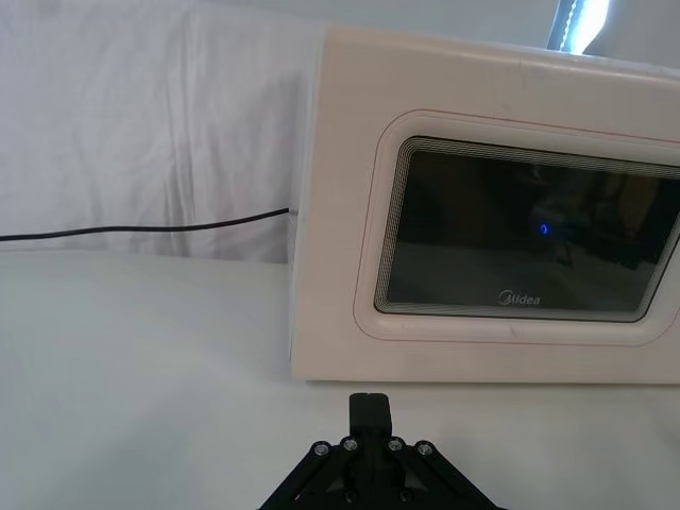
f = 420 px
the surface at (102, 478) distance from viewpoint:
24.5 centimeters
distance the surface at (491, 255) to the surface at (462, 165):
7.2 centimeters
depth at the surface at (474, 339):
31.7 centimeters
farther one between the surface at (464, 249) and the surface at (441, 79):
the surface at (464, 249)
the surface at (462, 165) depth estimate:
26.5 centimeters
